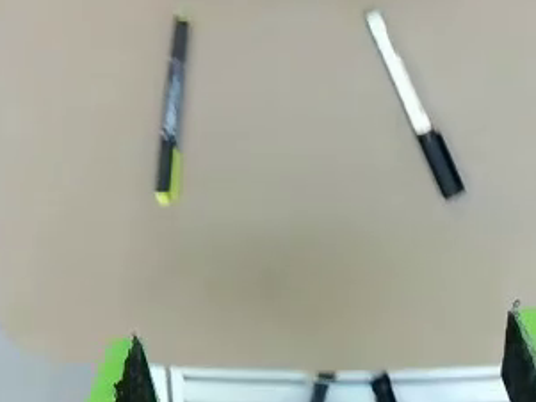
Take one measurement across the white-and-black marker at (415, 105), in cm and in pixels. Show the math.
True size ≈ 13.5 cm
Edge pixels: (373, 11), (455, 195)
Size in pixels = √((455 − 373)² + (195 − 11)²) = 201 px
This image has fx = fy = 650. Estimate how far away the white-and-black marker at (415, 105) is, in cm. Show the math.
Distance = focal length × true size ÷ size in pixels = 650 × 13.5 ÷ 201 = 43.7 cm
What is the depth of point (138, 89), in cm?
45.2
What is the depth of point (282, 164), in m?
0.439
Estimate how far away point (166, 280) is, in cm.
45.0
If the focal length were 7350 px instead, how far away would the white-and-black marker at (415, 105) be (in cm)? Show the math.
Distance = focal length × true size ÷ size in pixels = 7350 × 13.5 ÷ 201 = 493.7 cm
